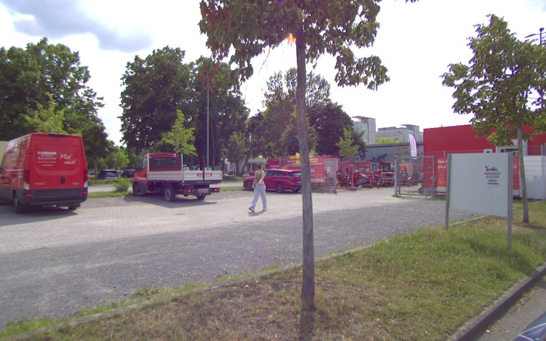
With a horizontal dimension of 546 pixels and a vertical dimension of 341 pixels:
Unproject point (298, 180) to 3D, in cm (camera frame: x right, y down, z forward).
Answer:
(155, 56, 2154)

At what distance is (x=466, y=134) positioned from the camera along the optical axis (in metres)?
19.9

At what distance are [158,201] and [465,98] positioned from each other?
12524 mm

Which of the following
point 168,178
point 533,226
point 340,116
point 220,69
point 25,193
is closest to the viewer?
point 220,69

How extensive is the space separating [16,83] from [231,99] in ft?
101

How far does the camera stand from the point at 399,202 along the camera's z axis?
15562 millimetres

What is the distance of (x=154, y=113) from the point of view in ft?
180

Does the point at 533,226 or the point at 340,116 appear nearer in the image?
the point at 533,226

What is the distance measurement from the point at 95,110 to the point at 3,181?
54.5 meters

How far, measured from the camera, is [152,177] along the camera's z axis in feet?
55.4

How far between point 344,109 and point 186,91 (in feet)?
83.6

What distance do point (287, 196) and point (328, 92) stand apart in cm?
4845

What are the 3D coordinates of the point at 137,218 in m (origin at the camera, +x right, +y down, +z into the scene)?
(-4.16, 1.43, 10.50)

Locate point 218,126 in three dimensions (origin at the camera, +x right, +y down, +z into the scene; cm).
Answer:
(-978, -764, 6181)

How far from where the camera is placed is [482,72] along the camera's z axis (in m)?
9.27

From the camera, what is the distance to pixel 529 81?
808 centimetres

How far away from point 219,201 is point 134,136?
2105 inches

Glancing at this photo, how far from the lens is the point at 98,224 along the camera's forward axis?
375 inches

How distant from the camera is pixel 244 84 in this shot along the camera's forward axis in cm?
364

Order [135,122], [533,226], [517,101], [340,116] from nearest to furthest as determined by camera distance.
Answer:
[533,226]
[517,101]
[340,116]
[135,122]

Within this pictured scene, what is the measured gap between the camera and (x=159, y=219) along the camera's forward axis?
1037cm

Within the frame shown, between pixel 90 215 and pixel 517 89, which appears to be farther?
pixel 90 215

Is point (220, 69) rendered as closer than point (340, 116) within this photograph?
Yes
